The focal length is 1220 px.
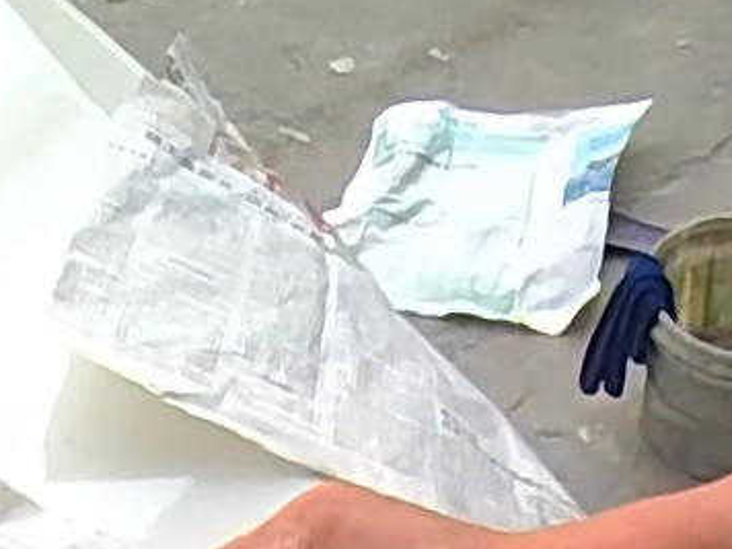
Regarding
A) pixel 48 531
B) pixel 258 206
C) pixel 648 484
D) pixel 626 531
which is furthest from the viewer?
pixel 648 484

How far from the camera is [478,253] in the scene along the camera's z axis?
2012 millimetres

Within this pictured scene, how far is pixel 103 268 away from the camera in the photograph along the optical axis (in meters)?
0.592

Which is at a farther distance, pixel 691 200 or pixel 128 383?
pixel 691 200

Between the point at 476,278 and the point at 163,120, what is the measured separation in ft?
4.309

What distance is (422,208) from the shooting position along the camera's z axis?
204.7 cm

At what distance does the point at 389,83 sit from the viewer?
7.846ft

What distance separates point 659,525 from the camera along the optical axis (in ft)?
1.281

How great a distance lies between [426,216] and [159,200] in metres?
1.405

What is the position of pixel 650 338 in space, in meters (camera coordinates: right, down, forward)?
(0.353, 0.079, 1.524)

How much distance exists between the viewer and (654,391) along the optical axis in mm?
1649

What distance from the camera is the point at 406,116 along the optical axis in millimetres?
2148

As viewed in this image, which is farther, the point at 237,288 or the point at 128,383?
the point at 237,288

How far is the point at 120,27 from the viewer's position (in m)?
2.566

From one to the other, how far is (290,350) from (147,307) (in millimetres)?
76

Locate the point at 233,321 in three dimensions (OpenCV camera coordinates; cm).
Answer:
(-6.6, 2.3, 60.7)

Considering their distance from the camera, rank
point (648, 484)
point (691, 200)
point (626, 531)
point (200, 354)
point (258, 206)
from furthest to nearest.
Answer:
point (691, 200) > point (648, 484) > point (258, 206) > point (200, 354) > point (626, 531)

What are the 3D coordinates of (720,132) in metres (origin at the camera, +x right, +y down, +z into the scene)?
(0.677, -0.271, 2.334)

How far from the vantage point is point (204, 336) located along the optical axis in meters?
0.589

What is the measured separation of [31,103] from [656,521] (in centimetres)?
55.4

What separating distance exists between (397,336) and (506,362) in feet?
3.541

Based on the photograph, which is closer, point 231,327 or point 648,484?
point 231,327

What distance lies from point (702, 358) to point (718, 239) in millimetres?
261
